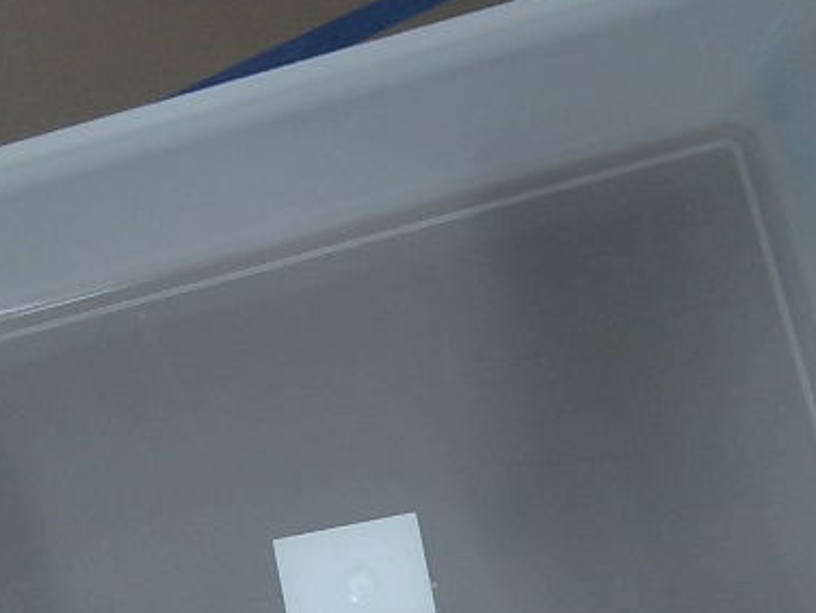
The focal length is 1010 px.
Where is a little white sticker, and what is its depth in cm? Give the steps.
Location: (353, 581)
Edge pixels: (284, 596), (427, 568)
Apparent size = sqrt((427 - 284)**2 + (596 - 568)**2) = 146 px
True size ~ 4.4 cm
Distance from the camera = focal length * true size / apparent size = 1010 * 4.4 / 146 = 30.4 cm
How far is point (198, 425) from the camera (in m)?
0.32
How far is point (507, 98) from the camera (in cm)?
25.2
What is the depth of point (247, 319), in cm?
31.6
